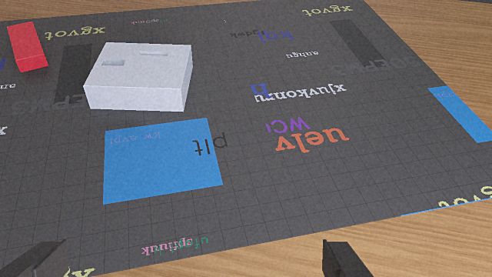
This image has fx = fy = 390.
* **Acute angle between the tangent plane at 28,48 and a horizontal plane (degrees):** 0
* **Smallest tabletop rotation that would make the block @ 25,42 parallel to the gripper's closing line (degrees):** 61
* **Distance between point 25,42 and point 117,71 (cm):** 13.3
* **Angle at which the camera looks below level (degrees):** 44
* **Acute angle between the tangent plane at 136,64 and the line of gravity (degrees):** 90
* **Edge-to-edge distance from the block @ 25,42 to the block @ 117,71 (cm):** 6.4
